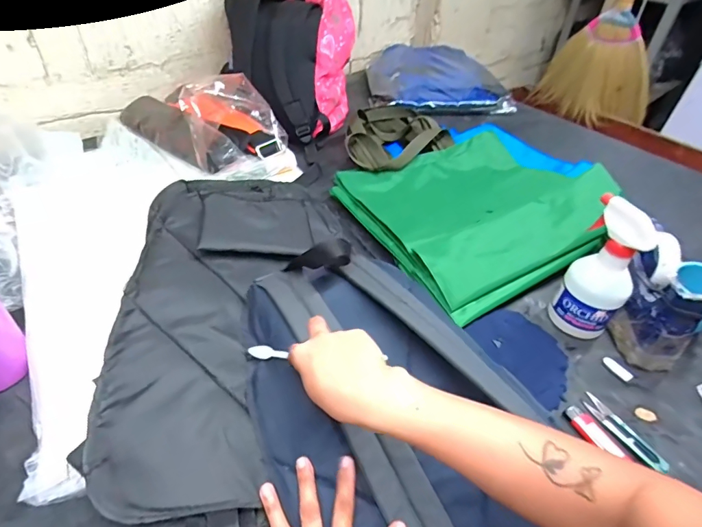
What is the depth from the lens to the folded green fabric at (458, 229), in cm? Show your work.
Opposite edges: (409, 275), (600, 164)
Real span parallel to the image plane ≈ 38.5 cm
Span in pixels = √((600 − 409)² + (275 − 164)²) = 221 px
Focal length ≈ 420 px
Depth = focal length × real span ÷ span in pixels = 420 × 38.5 ÷ 221 = 73.2 cm
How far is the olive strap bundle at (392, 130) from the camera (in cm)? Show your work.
Opposite edges: (344, 143), (450, 135)
Real span parallel to the image plane ≈ 22.4 cm
Span in pixels = √((450 − 344)² + (143 − 135)²) = 106 px
Depth = focal length × real span ÷ span in pixels = 420 × 22.4 ÷ 106 = 88.8 cm
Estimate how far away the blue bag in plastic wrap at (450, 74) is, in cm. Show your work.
Opposite edges: (368, 86), (506, 89)
Real span parallel to the image plane ≈ 40.4 cm
Span in pixels = √((506 − 368)² + (89 − 86)²) = 138 px
Depth = focal length × real span ÷ span in pixels = 420 × 40.4 ÷ 138 = 123.0 cm
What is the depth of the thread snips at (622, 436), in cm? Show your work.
Opposite edges: (585, 392), (669, 470)
Real span parallel to the image plane ≈ 13.3 cm
Span in pixels = √((669 − 585)² + (470 − 392)²) = 115 px
Depth = focal length × real span ÷ span in pixels = 420 × 13.3 ÷ 115 = 48.6 cm
